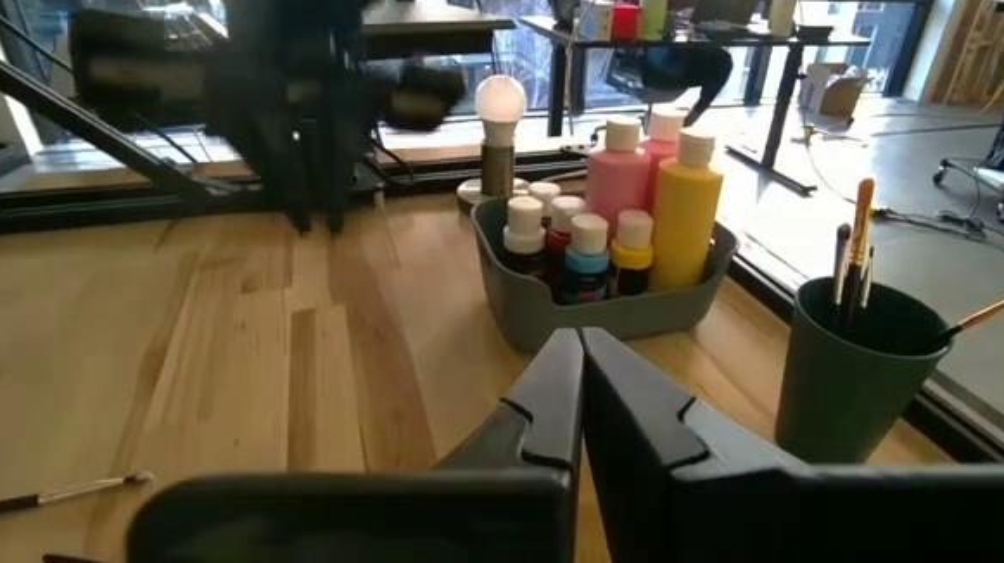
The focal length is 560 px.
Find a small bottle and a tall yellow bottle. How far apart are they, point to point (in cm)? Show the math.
Small bottle: at (633, 251), depth ~ 43.4 cm
Tall yellow bottle: at (690, 183), depth ~ 41.4 cm
Gap in the image plane ~ 6.3 cm
Depth gap = 43.4 - 41.4 = 2.0 cm
Straight-line distance = sqrt(gap in the image plane**2 + depth gap**2) = sqrt(6.3**2 + 2.0**2) = 6.6 cm
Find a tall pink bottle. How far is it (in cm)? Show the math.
Position in the image: (617, 180)
Edge pixels: (617, 116), (617, 223)
Size in the image = 223 - 116 = 107 px
Real size ~ 8.4 cm
Depth = focal length * real size / size in the image = 560 * 8.4 / 107 = 44.0 cm
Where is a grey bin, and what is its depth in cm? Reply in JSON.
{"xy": [655, 313], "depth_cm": 44.4}
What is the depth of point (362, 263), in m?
0.55
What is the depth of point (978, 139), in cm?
402.9
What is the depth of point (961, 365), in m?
1.81
